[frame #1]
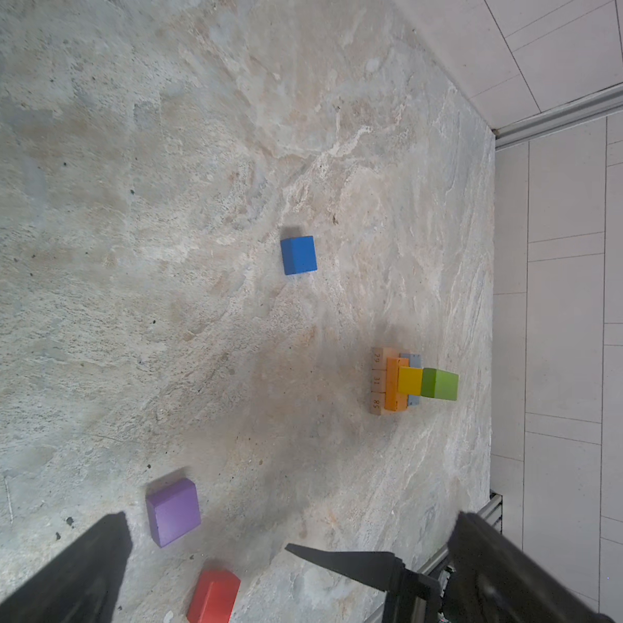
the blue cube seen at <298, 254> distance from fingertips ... 25 centimeters
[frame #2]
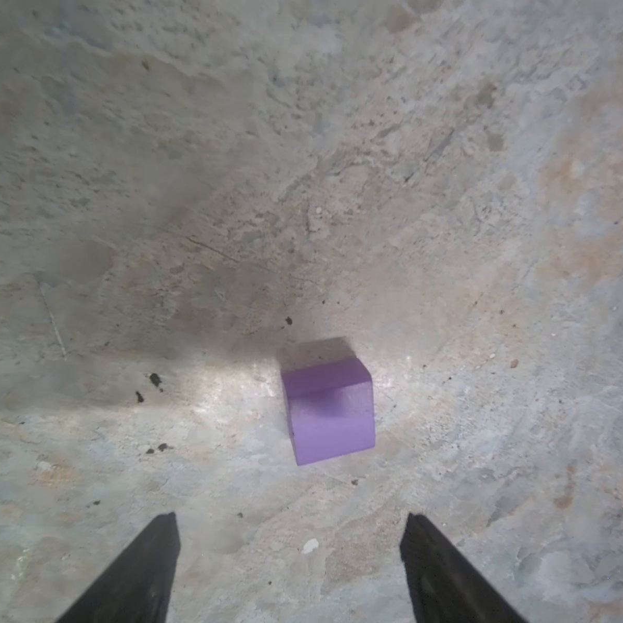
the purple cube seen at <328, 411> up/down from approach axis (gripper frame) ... 1 centimeter up
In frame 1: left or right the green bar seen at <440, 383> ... right
